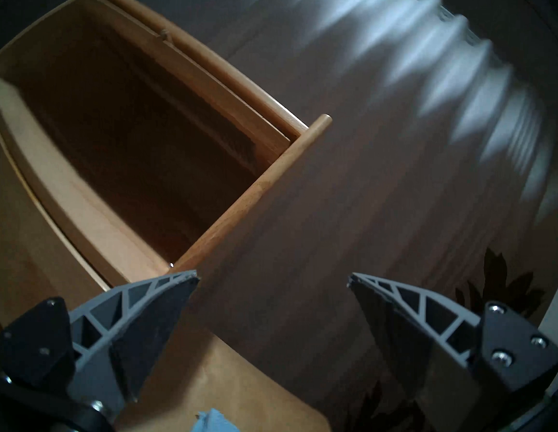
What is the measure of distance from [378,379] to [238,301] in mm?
773

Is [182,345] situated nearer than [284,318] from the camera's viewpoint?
Yes

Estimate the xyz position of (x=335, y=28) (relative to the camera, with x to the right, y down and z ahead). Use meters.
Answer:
(0.313, -1.017, 1.129)

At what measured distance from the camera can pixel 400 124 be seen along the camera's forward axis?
1117 millimetres

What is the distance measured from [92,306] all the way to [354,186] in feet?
3.643

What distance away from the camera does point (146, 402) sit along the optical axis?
0.252 metres

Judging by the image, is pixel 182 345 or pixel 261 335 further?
pixel 261 335

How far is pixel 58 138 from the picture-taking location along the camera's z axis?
0.882 feet

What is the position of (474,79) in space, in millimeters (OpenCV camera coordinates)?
(1154, -795, 1130)

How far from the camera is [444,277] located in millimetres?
1077

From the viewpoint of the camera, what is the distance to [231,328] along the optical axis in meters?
1.027

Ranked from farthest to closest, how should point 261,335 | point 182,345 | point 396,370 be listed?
point 261,335 → point 182,345 → point 396,370

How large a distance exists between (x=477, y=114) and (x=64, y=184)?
173.9 cm

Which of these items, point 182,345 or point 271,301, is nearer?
point 182,345

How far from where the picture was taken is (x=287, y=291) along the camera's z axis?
1048 mm

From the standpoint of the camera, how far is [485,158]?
112.8 centimetres

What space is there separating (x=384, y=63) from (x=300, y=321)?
1.383m

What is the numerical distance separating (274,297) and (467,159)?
4.000 feet

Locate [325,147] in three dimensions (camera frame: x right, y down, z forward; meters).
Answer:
(0.222, -0.322, 1.093)

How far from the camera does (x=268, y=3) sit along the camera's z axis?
1.100m

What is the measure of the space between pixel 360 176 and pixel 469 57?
3.785 ft

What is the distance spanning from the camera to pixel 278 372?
1.027 metres

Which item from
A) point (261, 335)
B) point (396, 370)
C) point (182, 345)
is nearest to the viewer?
point (396, 370)
